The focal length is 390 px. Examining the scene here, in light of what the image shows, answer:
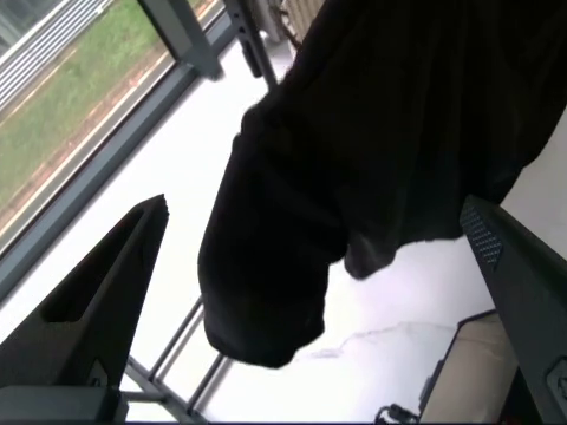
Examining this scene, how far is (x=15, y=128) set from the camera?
44.07 inches

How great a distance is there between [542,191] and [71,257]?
4.527 feet

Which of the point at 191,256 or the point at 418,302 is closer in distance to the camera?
the point at 418,302

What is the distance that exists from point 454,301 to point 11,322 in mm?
1278

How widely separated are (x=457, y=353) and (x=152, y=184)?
103.0 centimetres

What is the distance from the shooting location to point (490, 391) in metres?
0.613

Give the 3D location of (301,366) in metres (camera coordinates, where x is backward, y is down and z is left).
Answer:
(-0.913, 0.369, -0.044)

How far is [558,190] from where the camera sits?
96.0 centimetres

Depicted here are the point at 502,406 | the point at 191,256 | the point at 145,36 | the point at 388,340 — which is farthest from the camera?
the point at 145,36

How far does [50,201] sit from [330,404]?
1.091 metres

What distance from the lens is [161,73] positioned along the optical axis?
1.434 meters

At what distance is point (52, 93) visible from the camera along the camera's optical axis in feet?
3.808

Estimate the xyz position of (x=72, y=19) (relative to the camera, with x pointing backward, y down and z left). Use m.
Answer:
(-1.128, -0.576, 0.628)

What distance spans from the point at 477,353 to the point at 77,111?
51.13 inches

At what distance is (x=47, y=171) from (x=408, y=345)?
1.202 m

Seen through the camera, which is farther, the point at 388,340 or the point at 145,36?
the point at 145,36

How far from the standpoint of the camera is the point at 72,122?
1244mm

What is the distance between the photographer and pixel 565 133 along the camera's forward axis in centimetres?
102.3

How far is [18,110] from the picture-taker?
1.106 metres

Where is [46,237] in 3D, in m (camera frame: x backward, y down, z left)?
(-1.246, 0.084, 0.779)

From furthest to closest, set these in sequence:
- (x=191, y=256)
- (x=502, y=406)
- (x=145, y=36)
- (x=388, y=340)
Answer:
(x=145, y=36)
(x=191, y=256)
(x=388, y=340)
(x=502, y=406)

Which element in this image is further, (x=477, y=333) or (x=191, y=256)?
(x=191, y=256)

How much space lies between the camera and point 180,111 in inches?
55.83
